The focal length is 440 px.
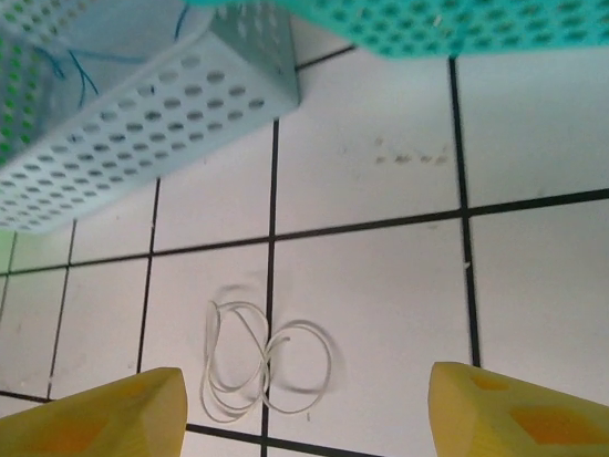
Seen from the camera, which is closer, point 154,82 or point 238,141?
point 154,82

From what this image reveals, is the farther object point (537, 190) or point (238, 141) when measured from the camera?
point (238, 141)

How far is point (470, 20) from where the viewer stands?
15.1 centimetres

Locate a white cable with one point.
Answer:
(265, 361)

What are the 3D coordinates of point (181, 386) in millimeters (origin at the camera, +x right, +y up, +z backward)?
(-26, -33, -92)

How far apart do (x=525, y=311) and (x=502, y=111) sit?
3.26 inches

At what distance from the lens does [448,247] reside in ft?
0.601

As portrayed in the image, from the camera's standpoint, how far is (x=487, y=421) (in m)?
0.067

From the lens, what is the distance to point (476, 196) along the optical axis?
18.2 centimetres

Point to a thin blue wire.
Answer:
[83, 74]

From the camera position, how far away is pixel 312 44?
0.819ft

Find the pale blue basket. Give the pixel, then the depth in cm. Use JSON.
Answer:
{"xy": [130, 123], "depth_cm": 22.7}

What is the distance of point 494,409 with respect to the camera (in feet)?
0.229

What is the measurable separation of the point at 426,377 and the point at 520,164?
9.3 cm

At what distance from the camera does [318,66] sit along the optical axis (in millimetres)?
243

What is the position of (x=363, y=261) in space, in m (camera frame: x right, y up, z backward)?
(0.027, -0.015, -0.203)

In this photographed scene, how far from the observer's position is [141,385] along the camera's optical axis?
0.265 ft

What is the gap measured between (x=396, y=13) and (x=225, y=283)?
161mm

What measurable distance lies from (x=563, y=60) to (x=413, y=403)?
5.91 inches

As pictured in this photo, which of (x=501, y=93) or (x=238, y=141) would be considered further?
(x=238, y=141)
